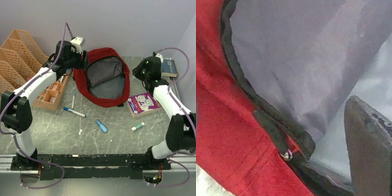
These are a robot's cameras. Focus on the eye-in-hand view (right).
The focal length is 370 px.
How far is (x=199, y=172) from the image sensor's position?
13.75 inches

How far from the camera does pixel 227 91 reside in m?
0.326

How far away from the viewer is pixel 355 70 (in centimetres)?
33.5

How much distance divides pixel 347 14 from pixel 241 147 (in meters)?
0.152

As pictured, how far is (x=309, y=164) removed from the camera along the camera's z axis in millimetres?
345

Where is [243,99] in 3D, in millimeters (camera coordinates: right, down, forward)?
(-45, 1, 327)

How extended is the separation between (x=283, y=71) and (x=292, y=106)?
3.1cm

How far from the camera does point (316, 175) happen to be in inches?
13.49

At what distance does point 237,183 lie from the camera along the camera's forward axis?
33.4 centimetres

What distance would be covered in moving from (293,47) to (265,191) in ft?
0.427

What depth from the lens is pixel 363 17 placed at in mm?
326

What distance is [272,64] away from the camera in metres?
0.314

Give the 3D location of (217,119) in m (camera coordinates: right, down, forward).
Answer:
(-0.068, 0.019, 0.328)

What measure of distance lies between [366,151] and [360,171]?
0.012 metres

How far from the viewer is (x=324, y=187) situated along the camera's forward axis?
344 mm

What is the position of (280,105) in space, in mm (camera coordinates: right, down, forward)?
(-12, 6, 315)

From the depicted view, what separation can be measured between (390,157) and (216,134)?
0.255 metres

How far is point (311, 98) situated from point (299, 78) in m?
0.021
